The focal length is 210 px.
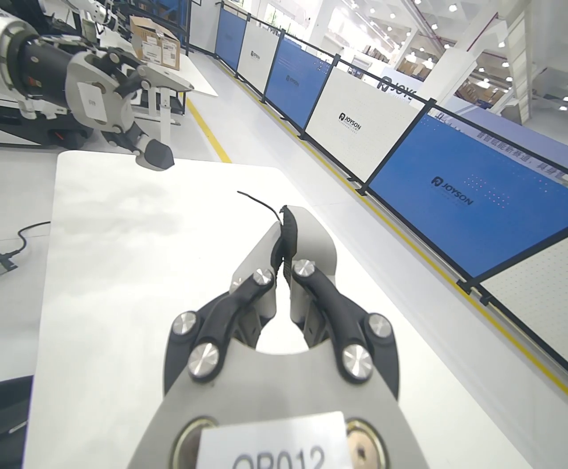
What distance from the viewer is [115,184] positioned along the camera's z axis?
409 mm

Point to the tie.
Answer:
[259,202]

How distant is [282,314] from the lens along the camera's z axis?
360 mm

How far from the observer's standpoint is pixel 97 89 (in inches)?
8.38

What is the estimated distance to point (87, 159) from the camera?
1.392 ft

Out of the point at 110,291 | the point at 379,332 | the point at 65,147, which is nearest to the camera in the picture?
the point at 379,332

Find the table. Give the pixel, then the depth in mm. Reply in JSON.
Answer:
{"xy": [133, 267], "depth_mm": 314}

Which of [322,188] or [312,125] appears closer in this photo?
[322,188]

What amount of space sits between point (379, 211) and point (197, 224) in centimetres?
221.9

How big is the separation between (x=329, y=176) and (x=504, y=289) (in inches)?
73.57

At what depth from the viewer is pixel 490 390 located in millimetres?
1205

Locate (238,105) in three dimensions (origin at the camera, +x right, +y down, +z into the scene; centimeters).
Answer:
(-69.5, -172.1, 288.7)

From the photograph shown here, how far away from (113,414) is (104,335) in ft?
0.28

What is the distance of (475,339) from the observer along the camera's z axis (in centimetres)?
144.8

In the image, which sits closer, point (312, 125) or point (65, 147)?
point (65, 147)

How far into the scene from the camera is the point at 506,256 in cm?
164.4

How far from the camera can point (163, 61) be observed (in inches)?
48.57

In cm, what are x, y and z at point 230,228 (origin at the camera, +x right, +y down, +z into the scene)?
(-12.5, 1.0, 45.2)

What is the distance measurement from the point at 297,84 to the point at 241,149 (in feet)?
5.53
